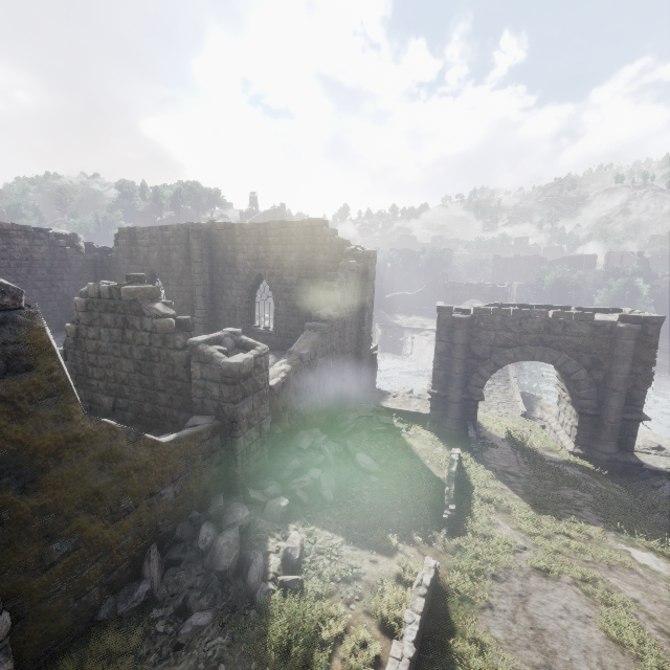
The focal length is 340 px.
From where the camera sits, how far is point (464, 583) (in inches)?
251

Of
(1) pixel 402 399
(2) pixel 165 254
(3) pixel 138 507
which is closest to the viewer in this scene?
(3) pixel 138 507

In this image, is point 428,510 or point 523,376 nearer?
point 428,510

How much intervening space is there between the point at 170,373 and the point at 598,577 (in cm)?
1063

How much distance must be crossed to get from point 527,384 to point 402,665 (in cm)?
3272

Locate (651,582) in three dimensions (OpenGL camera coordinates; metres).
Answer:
(6.33, -4.95, -6.69)

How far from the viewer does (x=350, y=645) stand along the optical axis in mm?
5277

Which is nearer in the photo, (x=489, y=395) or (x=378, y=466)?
(x=378, y=466)

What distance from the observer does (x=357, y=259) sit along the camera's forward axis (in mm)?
16000

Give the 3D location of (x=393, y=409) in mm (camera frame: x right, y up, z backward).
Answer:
(2722, -3507, -15695)

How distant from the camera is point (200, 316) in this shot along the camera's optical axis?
65.5 ft

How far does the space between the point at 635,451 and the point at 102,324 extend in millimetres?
20853

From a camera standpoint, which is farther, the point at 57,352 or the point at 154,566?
the point at 154,566

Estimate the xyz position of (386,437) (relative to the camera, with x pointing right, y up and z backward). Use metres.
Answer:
(2.07, -4.09, -13.41)

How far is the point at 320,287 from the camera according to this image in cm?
1727

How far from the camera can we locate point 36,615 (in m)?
4.65

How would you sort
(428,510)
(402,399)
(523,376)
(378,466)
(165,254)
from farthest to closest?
(523,376) > (165,254) > (402,399) > (378,466) > (428,510)

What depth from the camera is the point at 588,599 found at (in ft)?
20.4

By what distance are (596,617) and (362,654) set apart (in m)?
4.16

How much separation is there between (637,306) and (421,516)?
43791 millimetres

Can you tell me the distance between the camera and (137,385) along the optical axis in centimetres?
945

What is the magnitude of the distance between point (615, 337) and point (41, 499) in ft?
53.7

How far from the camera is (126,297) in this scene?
8859mm
